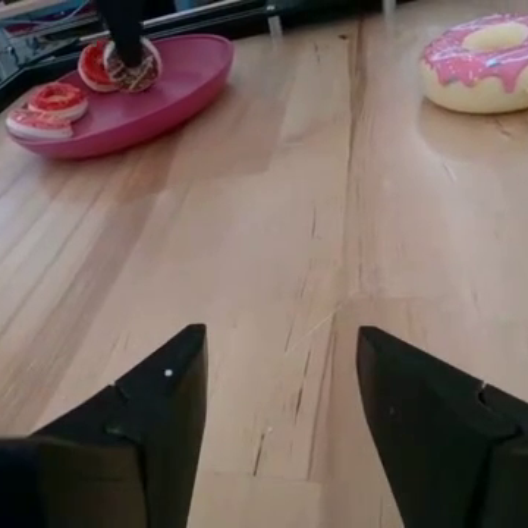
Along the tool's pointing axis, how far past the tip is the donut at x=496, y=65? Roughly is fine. The donut at x=496, y=65 is 17 centimeters ahead.
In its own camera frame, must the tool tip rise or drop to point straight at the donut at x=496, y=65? Move the hand up.
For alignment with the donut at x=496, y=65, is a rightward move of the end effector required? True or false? True
